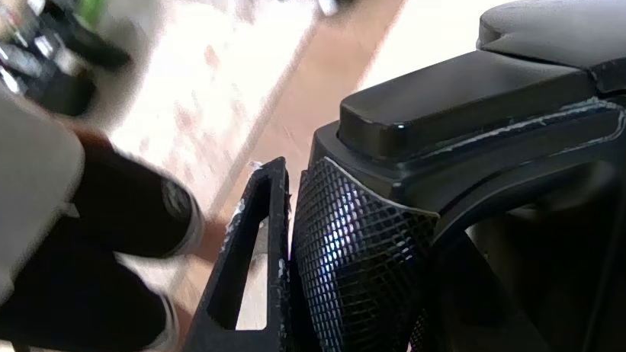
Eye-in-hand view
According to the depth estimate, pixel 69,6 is 2.3 metres from the camera.
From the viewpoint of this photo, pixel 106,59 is 2.5 metres away.
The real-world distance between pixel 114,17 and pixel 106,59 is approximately 0.5 metres.
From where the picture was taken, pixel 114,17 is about 2.9 metres away.
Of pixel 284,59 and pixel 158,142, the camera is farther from pixel 158,142.
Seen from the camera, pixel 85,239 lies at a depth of 0.7 metres.
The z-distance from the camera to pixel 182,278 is 1.8 metres.
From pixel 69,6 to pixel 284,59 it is 1.2 metres.
